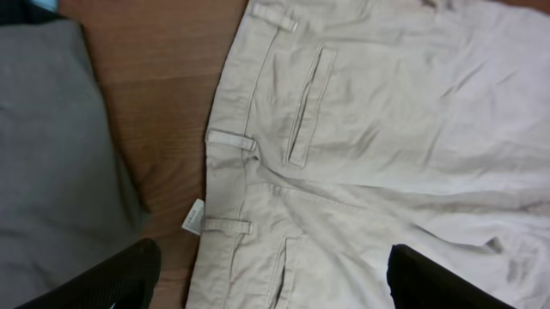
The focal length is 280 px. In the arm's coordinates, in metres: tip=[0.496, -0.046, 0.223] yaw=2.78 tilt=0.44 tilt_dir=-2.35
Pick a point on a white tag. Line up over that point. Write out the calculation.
White tag: at (192, 224)
Where the gripper would land: (238, 172)
Error right in the picture ~ -0.052 m
Error up in the picture ~ -0.059 m
Picture right, in the arm's axes = (cos(yaw), sin(yaw)) = (cos(2.78), sin(2.78)) = (-0.935, 0.354)
Picture up, in the arm's axes = (-sin(yaw), cos(yaw)) = (-0.354, -0.935)
Move = error right * picture right + error up * picture up = -0.052 * (-0.935, 0.354) + (-0.059) * (-0.354, -0.935) = (0.070, 0.037) m
Goal = tip + move = (0.496, -0.046) + (0.070, 0.037) = (0.566, -0.009) m
Distance to move = sqrt(0.070**2 + 0.037**2) = 0.079 m
Lined up to begin with (within 0.02 m)? 0.079 >= 0.02, so no
